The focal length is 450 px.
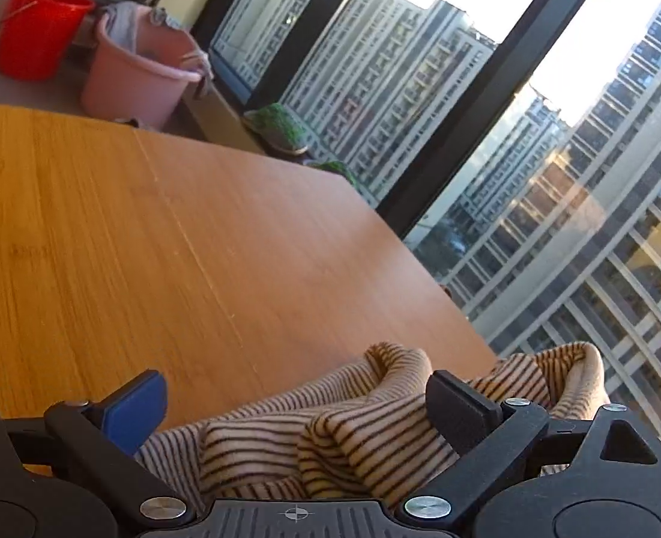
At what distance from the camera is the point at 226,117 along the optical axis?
138.3cm

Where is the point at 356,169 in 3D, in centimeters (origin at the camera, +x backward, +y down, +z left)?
(-119.2, -26.6, -7.1)

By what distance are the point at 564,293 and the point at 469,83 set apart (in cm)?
51.1

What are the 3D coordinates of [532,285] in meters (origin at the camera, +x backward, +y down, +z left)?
(-0.915, 0.034, -0.439)

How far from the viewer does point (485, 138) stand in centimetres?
93.3

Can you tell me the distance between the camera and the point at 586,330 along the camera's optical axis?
832 millimetres

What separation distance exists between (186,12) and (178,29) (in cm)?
33.7

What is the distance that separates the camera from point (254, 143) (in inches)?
50.12

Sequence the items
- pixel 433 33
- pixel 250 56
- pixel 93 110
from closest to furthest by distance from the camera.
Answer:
1. pixel 433 33
2. pixel 93 110
3. pixel 250 56

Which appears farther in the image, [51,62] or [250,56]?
[250,56]

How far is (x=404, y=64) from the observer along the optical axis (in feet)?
3.581

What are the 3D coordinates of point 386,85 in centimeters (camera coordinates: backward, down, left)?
(-112.9, -48.6, -15.4)

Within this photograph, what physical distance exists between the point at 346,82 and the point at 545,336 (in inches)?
34.06

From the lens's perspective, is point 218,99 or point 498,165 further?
point 218,99

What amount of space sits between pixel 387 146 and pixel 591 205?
525mm

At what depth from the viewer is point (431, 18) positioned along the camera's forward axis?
103.2 cm

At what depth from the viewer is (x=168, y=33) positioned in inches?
57.24

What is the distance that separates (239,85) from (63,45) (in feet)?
2.224

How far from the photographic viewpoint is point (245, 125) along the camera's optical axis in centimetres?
132.3

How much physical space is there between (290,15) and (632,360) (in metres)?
1.486

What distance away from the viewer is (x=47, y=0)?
1.030 m

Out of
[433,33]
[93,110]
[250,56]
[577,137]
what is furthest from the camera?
[250,56]
